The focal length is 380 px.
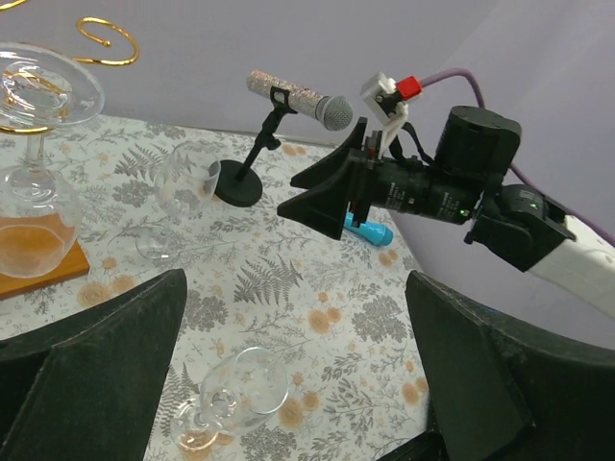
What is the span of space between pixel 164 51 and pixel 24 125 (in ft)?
1.731

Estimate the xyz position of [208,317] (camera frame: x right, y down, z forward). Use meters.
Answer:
(-0.141, 0.128, 0.579)

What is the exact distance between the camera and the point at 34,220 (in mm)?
298

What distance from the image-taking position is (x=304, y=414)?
56.9 centimetres

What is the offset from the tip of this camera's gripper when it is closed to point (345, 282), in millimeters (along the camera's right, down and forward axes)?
(95, 83, 628)

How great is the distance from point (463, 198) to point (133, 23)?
0.577 m

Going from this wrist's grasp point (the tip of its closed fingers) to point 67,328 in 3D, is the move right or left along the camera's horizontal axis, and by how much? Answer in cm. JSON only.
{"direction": "left", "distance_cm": 5.2}

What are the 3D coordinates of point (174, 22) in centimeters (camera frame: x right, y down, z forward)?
(-21.2, -35.7, 62.9)

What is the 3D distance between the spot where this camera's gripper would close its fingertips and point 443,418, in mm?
69

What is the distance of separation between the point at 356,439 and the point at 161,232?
17.97 inches

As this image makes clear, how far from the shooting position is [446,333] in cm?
10.9

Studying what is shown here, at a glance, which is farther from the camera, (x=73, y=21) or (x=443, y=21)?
(x=443, y=21)

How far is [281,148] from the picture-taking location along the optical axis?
932 millimetres

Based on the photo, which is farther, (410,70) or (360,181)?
(410,70)

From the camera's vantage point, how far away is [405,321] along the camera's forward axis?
0.808 m

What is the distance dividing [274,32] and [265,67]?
0.078m

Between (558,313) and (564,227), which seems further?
(558,313)

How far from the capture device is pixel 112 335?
0.092 m

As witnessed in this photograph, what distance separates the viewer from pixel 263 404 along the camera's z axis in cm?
54.2

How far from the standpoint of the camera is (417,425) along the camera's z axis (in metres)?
0.666

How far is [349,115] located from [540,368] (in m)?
0.525

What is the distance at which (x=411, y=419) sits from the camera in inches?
26.25

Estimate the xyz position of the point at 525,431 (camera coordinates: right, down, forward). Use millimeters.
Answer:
(43, 38, 71)

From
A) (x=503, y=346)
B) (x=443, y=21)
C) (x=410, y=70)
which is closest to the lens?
(x=503, y=346)

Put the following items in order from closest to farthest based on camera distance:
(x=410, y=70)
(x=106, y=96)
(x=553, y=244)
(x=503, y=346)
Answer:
(x=503, y=346) < (x=553, y=244) < (x=106, y=96) < (x=410, y=70)

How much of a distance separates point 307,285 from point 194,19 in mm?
511

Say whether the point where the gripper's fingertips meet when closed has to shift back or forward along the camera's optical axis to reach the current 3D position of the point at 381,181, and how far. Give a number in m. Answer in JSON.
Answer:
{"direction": "forward", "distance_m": 0.239}
